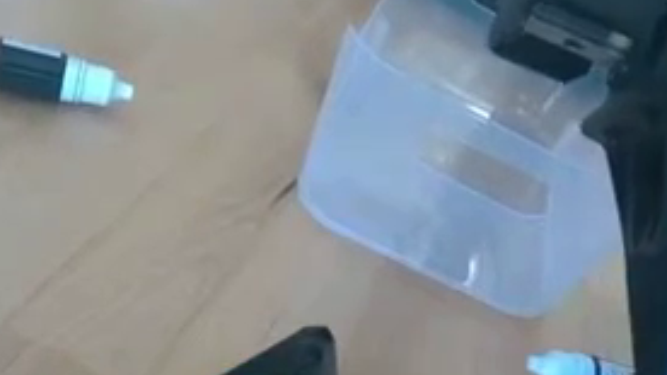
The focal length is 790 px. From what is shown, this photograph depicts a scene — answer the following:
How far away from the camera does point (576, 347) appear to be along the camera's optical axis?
1.073ft

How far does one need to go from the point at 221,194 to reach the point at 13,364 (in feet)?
0.359

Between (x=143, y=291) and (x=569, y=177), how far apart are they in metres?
0.157

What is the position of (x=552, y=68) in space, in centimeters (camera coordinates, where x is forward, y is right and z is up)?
(23.5, 6.8, 3.7)

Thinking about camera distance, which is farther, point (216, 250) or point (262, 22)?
point (262, 22)

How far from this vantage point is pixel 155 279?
0.918 feet

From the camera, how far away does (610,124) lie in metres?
0.210

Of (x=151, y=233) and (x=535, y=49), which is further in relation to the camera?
(x=151, y=233)

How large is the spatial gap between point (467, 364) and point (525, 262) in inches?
2.07

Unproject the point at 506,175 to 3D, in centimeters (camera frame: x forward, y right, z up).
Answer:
(29.6, 6.7, 0.5)

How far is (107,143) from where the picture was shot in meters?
0.326

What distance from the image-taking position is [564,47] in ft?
0.665

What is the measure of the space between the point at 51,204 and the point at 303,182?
96mm

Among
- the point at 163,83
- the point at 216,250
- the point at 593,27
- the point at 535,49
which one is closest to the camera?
the point at 593,27

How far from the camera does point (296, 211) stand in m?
0.333

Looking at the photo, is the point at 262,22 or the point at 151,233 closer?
the point at 151,233

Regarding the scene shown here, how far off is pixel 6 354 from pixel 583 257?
8.18 inches

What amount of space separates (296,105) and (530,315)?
6.12 inches

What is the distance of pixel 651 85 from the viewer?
181 millimetres

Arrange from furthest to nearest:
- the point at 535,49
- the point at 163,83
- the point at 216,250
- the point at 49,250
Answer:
1. the point at 163,83
2. the point at 216,250
3. the point at 49,250
4. the point at 535,49

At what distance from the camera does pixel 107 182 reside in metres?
0.309

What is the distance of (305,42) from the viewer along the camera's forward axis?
1.478ft

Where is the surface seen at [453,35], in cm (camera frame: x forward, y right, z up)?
(45.2, 7.1, 8.8)
